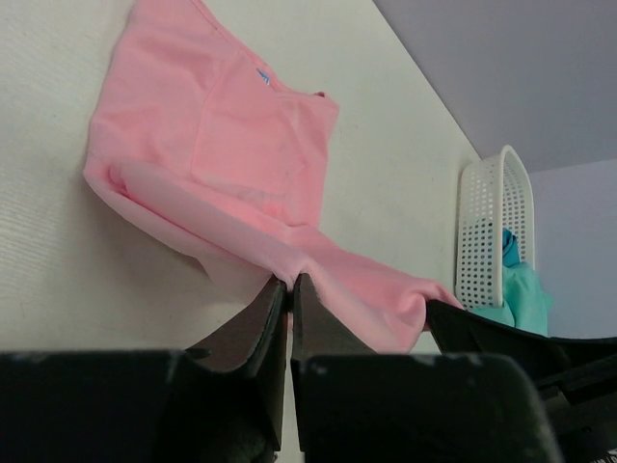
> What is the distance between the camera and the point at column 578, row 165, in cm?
~81 cm
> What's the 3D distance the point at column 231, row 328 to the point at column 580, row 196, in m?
~0.93 m
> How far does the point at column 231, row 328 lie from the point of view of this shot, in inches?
~4 in
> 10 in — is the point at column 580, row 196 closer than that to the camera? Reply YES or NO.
NO
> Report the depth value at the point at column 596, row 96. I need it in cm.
~64 cm
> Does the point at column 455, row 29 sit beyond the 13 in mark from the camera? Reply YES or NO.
YES
